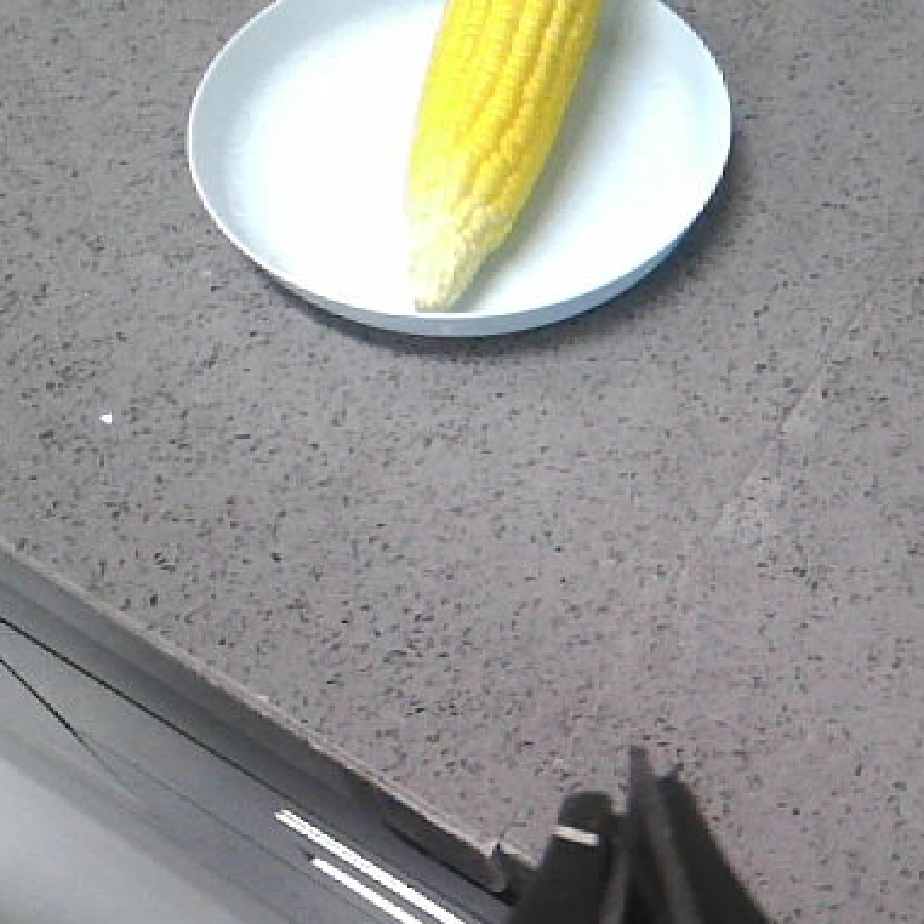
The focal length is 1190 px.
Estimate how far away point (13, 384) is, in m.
0.37
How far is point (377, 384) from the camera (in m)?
0.38
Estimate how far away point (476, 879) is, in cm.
32.8
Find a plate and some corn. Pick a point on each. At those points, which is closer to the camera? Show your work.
Plate: pixel (309, 95), depth ≈ 43.6 cm
Corn: pixel (508, 59), depth ≈ 38.3 cm
Depths: 38.3 < 43.6
Answer: corn
